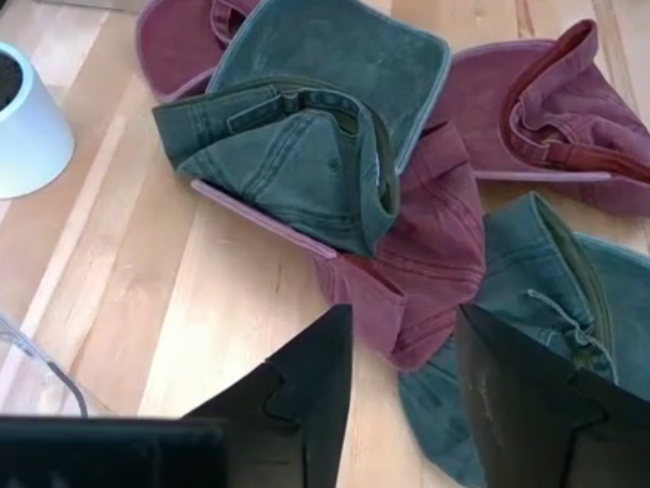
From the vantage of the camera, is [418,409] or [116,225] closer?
[418,409]

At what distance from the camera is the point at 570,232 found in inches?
12.96

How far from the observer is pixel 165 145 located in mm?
383

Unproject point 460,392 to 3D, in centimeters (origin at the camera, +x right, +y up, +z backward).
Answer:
(9.0, -9.8, -31.3)

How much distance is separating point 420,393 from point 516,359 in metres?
0.257

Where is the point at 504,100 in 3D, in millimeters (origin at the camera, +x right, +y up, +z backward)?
(165, 132, -431)

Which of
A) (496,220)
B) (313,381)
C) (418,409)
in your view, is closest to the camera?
(313,381)

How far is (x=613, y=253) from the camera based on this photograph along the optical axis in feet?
1.073

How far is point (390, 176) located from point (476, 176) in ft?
0.265

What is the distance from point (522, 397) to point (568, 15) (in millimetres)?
594

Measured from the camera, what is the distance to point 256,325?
0.349 meters

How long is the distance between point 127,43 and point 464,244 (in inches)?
14.73

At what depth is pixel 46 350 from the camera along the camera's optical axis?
1.103 ft

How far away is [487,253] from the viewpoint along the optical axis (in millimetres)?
351

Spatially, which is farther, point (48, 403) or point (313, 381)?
point (48, 403)

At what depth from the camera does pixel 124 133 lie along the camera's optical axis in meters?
0.423

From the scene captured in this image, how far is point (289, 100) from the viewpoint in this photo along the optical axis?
383mm

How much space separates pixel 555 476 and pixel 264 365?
43 millimetres

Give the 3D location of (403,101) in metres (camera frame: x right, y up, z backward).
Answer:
(0.060, 0.107, -0.359)

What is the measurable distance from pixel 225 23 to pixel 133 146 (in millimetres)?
151

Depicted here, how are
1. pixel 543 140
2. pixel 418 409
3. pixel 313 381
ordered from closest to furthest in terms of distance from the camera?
1. pixel 313 381
2. pixel 418 409
3. pixel 543 140

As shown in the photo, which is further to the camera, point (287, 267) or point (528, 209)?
point (287, 267)

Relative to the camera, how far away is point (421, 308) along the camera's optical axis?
12.96 inches
